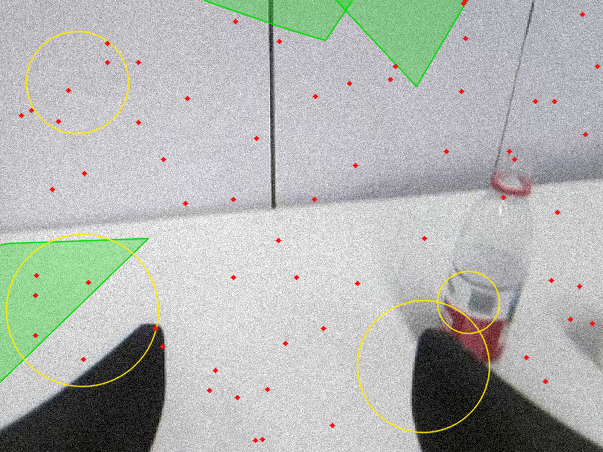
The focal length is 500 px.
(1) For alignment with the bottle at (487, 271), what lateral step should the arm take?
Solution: The left/right gap between the gripper fingers and the bottle at (487, 271) measures 14.8 centimetres right.
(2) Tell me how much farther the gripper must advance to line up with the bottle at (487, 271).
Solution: The remaining forward travel before the fingers are even with the bottle at (487, 271) is 24.6 centimetres.
